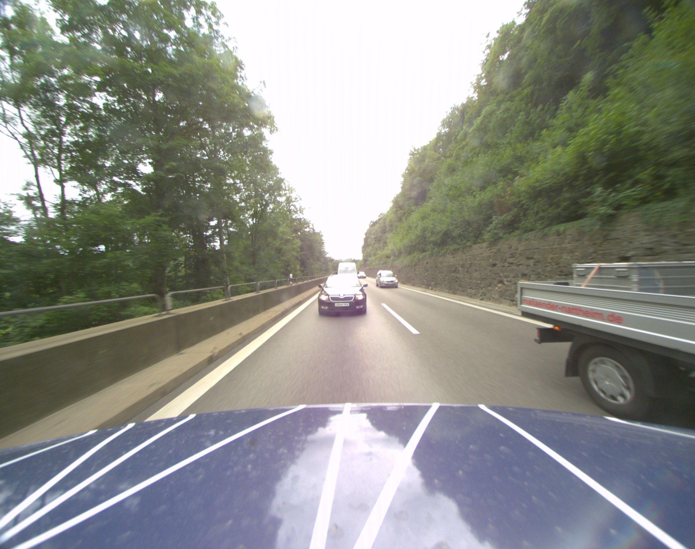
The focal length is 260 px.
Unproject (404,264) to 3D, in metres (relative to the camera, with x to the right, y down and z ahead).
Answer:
(6.64, -1.18, 30.27)

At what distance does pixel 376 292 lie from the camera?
20055mm

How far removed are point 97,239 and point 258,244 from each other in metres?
26.6

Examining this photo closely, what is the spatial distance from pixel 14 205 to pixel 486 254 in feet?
82.1

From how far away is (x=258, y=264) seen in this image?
34.4 metres

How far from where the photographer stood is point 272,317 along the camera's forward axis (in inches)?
363

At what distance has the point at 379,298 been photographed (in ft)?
51.4

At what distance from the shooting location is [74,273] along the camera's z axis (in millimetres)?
8815

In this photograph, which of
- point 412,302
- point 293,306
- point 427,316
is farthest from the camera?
point 412,302

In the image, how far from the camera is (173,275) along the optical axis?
20960 millimetres

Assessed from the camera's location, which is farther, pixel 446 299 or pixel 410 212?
pixel 410 212

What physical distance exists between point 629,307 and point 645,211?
909 millimetres

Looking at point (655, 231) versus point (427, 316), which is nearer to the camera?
point (655, 231)

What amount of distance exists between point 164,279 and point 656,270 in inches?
644

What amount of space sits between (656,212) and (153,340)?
6292mm

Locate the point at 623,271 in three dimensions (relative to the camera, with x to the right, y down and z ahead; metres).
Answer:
(2.61, -0.03, 2.43)

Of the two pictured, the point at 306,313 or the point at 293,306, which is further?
the point at 293,306

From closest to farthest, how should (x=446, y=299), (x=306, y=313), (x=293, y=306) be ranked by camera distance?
(x=306, y=313)
(x=293, y=306)
(x=446, y=299)

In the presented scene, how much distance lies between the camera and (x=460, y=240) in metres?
15.9

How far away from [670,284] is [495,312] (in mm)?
2285

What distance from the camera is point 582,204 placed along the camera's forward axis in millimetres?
8010

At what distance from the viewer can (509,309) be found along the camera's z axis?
3.94 m

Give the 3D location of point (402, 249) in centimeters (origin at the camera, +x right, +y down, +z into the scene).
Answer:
(746, -341, 3490)
